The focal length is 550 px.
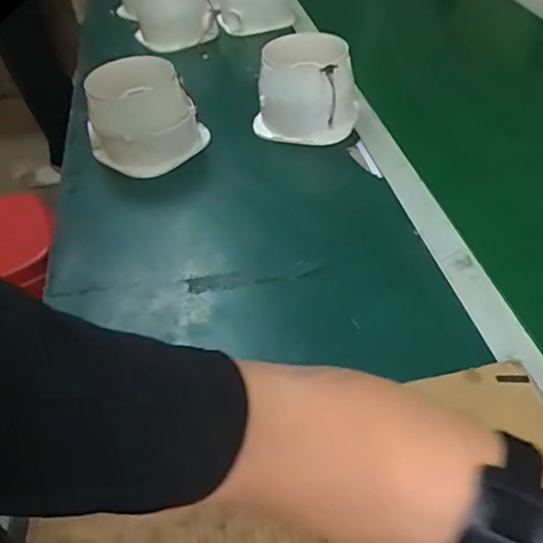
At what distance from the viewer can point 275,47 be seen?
0.743 metres

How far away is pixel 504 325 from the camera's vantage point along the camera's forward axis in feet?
1.637

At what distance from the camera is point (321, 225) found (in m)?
0.585

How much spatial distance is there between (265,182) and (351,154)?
0.119 meters

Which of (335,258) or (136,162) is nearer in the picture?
(335,258)

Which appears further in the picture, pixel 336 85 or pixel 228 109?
pixel 228 109

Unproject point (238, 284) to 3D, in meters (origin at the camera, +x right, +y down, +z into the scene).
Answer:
(-0.034, 0.014, 0.559)

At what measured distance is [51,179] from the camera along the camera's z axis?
2.301m

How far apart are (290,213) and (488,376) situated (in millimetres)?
283

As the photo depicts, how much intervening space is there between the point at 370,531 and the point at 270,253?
0.347 m

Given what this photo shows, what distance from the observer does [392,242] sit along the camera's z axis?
58.3cm

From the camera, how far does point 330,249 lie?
57.4cm

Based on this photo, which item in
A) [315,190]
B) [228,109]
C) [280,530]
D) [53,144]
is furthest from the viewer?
[53,144]

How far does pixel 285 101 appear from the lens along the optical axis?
2.427 ft

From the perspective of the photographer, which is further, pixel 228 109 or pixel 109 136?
pixel 228 109

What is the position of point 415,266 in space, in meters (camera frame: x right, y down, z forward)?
(0.155, -0.006, 0.593)

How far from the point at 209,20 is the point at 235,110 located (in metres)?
0.261

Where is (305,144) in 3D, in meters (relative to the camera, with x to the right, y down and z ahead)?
(0.046, -0.173, 0.747)

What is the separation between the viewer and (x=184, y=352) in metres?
0.289

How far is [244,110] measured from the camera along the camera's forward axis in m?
0.983

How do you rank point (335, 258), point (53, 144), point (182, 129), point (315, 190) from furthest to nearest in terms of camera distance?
point (53, 144)
point (182, 129)
point (315, 190)
point (335, 258)

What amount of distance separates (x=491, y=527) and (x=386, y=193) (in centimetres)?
44.5

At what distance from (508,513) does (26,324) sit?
0.228 metres
